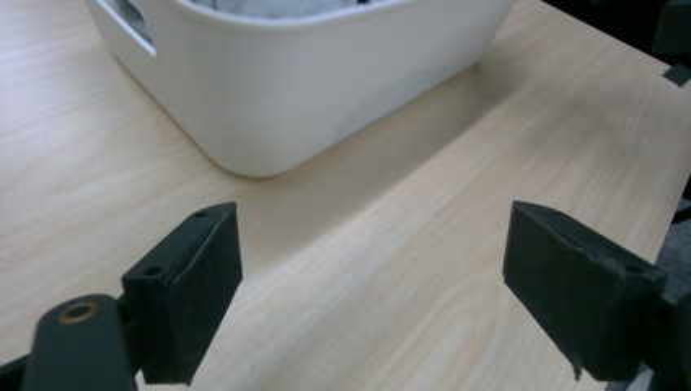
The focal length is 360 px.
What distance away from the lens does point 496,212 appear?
21.5 cm

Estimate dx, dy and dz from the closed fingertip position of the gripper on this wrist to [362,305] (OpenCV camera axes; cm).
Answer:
(-0.2, 4.4, 5.3)

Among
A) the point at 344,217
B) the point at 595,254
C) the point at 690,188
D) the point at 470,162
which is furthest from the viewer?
the point at 690,188

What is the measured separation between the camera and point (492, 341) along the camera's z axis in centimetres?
16.7

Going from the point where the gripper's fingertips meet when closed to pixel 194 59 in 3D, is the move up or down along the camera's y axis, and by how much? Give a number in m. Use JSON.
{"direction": "up", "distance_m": 0.061}

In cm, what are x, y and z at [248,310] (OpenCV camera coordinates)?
(-4.3, 5.1, 15.6)

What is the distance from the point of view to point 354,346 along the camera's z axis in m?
0.15

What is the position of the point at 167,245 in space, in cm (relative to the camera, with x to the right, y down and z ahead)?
(-3.7, 1.0, 7.3)

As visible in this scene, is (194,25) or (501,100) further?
(501,100)

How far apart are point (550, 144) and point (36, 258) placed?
1.034ft

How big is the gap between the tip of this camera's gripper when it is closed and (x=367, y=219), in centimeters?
8.2

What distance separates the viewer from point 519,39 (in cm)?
35.7

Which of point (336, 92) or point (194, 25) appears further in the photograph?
point (336, 92)

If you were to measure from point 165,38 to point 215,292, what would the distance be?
114mm

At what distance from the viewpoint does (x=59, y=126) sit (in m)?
0.20

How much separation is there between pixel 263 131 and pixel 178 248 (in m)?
0.10

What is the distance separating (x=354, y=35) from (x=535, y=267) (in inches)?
4.34

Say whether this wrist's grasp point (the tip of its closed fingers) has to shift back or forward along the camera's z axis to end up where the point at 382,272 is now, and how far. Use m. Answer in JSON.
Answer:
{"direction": "forward", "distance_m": 0.064}

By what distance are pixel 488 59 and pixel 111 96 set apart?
30.1cm

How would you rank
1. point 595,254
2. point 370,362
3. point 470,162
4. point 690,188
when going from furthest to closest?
point 690,188 > point 470,162 > point 370,362 > point 595,254

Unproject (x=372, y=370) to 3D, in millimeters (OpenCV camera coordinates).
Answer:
(11, 75, 150)

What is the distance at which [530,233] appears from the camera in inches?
3.22

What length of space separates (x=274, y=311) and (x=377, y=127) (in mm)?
139

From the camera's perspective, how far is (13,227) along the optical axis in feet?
0.52

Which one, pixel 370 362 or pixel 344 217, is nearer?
pixel 370 362

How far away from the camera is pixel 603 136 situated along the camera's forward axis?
282 millimetres

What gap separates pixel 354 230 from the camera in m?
0.19
